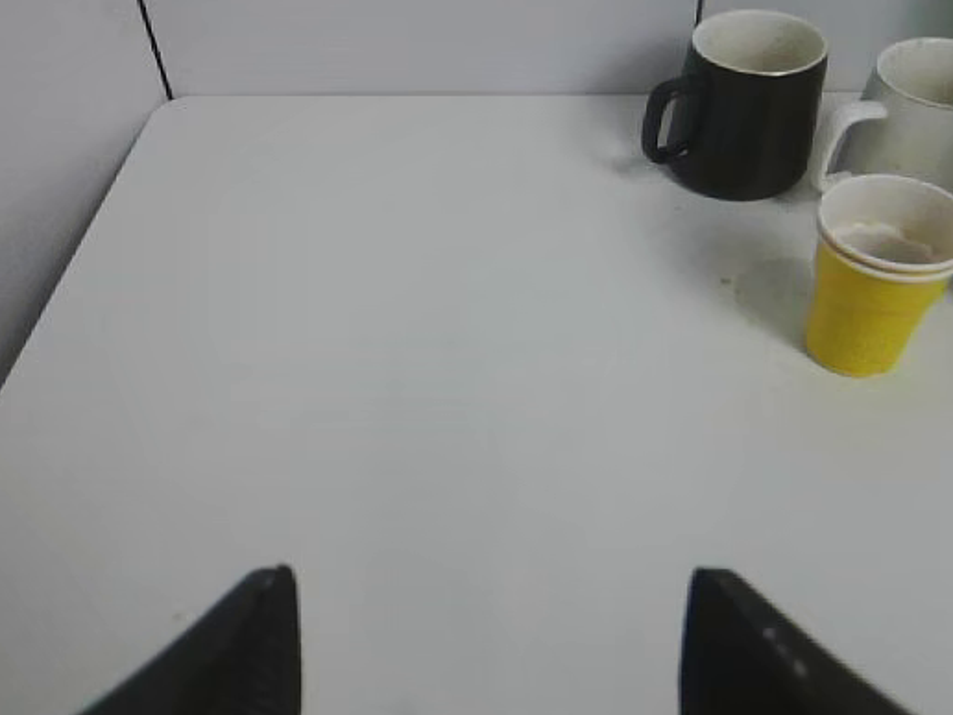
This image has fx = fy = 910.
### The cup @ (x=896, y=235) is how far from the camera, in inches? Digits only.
18.6

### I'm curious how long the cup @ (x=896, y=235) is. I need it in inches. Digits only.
3.8

